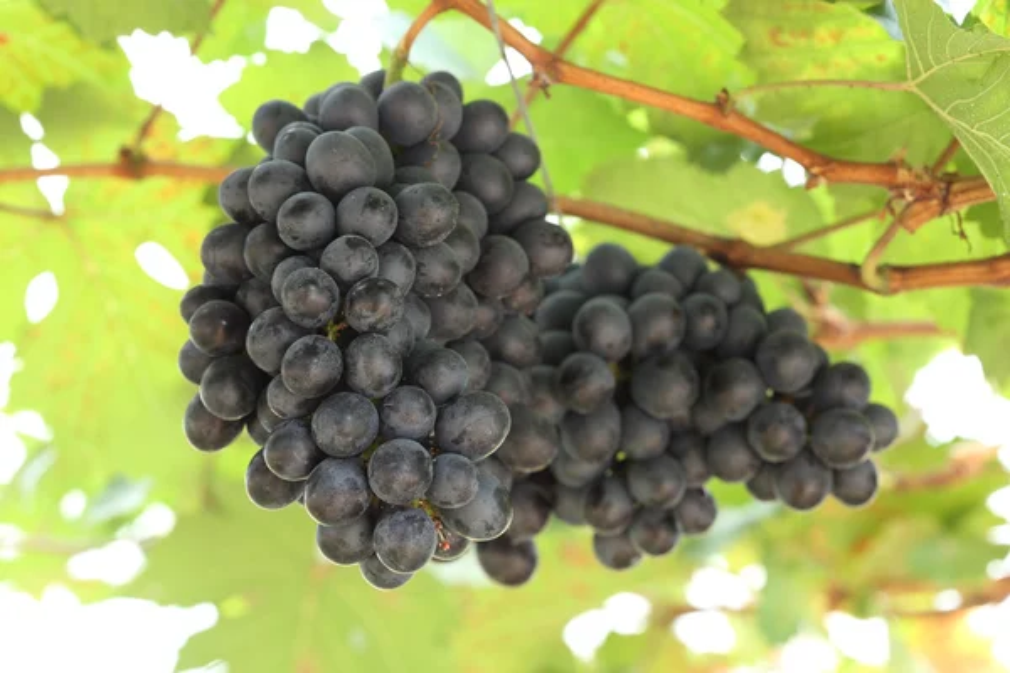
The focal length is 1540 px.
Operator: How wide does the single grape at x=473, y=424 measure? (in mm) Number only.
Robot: 20
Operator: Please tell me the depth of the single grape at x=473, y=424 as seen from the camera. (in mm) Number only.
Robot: 392
